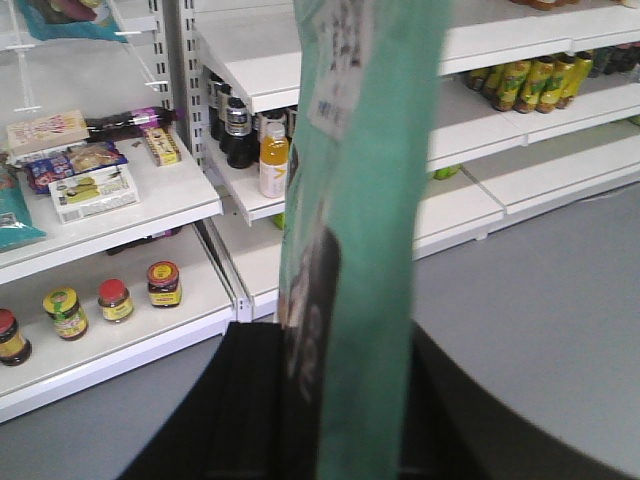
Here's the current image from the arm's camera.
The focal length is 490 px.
Q: the depth at the point at column 355, row 128? Answer in millimetres. No need to be exact.
A: By my estimate, the point at column 355, row 128 is 84 mm from the camera.
Q: Range to the point at column 528, row 307? Answer in millimetres. No need to be exact.
A: The point at column 528, row 307 sits 1544 mm from the camera.
Q: Estimate the camera's range to the point at column 454, row 395. Answer in millimetres. No need to be exact.
A: The point at column 454, row 395 has a depth from the camera of 82 mm.
Q: Guess how far the point at column 45, row 142 is from the lens. Answer in millimetres. No need to be exact.
A: By my estimate, the point at column 45, row 142 is 1033 mm from the camera.
